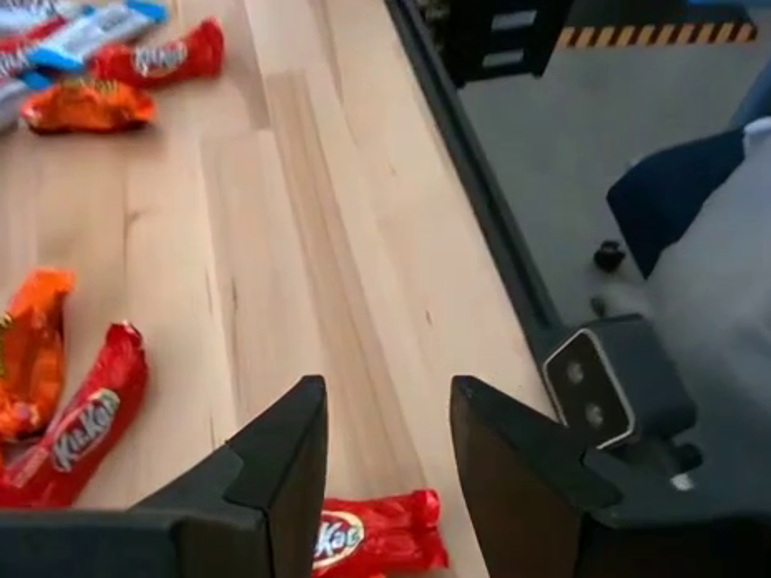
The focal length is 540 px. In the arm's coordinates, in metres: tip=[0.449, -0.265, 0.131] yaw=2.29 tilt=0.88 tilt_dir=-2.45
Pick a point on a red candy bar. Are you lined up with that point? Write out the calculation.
Red candy bar: at (371, 535)
Where the gripper would land if lowered straight down: (357, 506)
Gap right in the image ≈ 0.006 m
Gap up in the image ≈ -0.010 m
Image right, in the arm's axes = (cos(yaw), sin(yaw)) = (cos(2.29), sin(2.29)) = (-0.659, 0.752)
Image up, in the arm's axes = (-sin(yaw), cos(yaw)) = (-0.752, -0.659)
Move = gap right × image right + gap up × image up = 0.006 × (-0.659, 0.752) + (-0.010) × (-0.752, -0.659) = (0.004, 0.011) m
Goal = tip + move = (0.449, -0.265) + (0.004, 0.011) = (0.453, -0.254) m
Length of the move = √(0.004² + 0.011²) = 0.012 m
Lined up (within 0.02 m)? 0.012 < 0.02, so yes
